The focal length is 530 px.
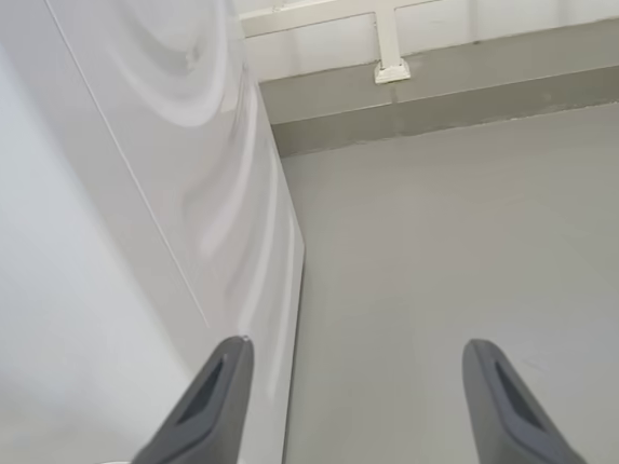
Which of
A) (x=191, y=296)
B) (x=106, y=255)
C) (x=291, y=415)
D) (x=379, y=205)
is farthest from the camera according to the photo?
(x=379, y=205)

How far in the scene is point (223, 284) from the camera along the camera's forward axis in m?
0.43

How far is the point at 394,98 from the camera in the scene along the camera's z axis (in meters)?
0.94

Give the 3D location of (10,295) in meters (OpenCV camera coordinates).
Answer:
(-0.173, 0.037, 0.312)

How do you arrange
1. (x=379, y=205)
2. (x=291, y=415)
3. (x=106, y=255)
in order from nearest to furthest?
(x=106, y=255)
(x=291, y=415)
(x=379, y=205)

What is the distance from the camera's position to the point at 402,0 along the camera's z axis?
3.020 ft

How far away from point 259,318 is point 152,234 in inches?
8.10

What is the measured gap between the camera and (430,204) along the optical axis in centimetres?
79.4

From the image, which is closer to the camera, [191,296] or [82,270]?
[82,270]

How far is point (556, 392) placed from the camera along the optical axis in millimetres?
491

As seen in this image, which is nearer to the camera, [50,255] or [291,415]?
[50,255]

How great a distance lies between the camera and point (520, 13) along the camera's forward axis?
3.429ft

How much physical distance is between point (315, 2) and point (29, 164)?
78.3 cm

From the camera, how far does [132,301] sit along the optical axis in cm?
30.8

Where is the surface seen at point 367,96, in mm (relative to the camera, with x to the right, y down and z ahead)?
(107, -246, 969)

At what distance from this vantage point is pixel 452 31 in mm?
1074

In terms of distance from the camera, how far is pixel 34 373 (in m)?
0.35

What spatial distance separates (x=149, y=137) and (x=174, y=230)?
6.2 centimetres

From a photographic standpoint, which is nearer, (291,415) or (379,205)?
(291,415)

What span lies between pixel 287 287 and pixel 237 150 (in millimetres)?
188

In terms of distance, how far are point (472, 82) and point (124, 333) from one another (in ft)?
2.63

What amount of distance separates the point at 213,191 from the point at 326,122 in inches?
21.99

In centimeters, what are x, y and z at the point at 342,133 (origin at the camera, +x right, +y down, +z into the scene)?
(6.2, -18.0, 96.9)
